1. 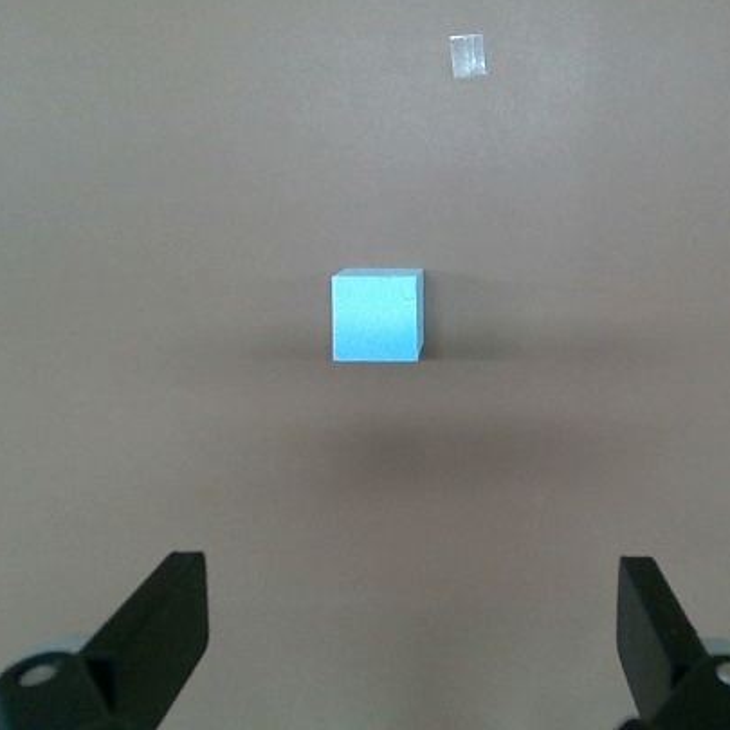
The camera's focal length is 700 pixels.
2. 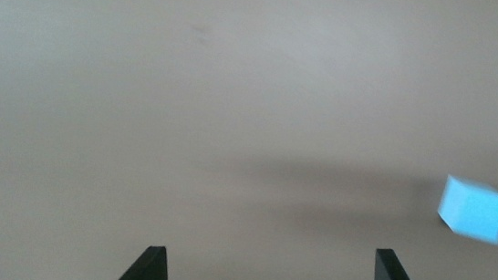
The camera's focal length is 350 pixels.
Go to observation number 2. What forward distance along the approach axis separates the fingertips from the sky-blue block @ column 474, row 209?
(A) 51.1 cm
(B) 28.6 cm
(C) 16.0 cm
B
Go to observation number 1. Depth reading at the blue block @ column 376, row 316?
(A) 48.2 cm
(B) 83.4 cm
A
